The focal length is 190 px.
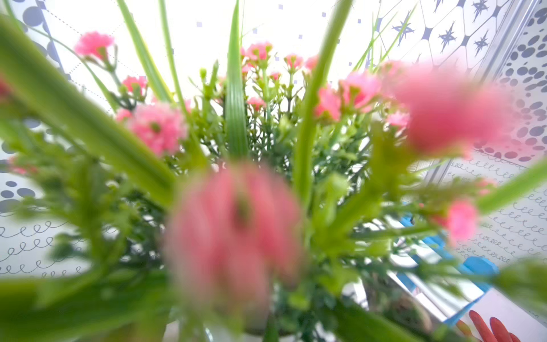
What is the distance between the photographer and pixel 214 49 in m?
0.244

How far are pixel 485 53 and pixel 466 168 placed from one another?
266 millimetres

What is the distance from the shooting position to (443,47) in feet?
1.263

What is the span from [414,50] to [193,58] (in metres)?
0.394

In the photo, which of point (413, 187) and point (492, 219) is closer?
point (413, 187)

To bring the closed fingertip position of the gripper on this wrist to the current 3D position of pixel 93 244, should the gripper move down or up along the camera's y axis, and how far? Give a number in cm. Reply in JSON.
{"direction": "up", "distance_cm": 2.9}

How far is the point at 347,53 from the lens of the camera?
0.312 m

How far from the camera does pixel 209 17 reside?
0.743 ft

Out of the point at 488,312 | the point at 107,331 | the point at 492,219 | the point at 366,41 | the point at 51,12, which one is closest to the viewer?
the point at 107,331

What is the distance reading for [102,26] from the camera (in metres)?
0.214

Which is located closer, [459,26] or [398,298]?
[398,298]

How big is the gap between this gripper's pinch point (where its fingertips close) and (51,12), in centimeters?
31.2

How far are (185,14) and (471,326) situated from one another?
66.7cm

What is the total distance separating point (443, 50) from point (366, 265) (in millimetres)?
507

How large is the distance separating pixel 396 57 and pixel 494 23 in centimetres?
27.2

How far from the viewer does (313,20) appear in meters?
0.268

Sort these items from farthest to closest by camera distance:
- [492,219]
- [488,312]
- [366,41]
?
[492,219] > [488,312] > [366,41]

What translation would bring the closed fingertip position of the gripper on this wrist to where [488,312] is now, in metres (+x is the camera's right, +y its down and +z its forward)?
(0.471, 0.244, 0.318)

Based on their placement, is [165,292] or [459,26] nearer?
[165,292]

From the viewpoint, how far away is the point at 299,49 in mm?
279

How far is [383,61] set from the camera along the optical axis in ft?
1.115

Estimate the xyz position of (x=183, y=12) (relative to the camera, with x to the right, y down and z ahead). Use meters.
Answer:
(-0.100, -0.166, 0.220)

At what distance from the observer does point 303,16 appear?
262 millimetres

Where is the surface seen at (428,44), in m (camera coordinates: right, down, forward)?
(0.304, -0.218, 0.367)

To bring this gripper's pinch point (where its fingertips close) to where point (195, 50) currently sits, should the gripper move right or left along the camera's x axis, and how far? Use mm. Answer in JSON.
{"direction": "left", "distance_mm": 94}

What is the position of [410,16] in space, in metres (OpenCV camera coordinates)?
(0.240, -0.240, 0.326)

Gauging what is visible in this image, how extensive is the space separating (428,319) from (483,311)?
0.594 metres
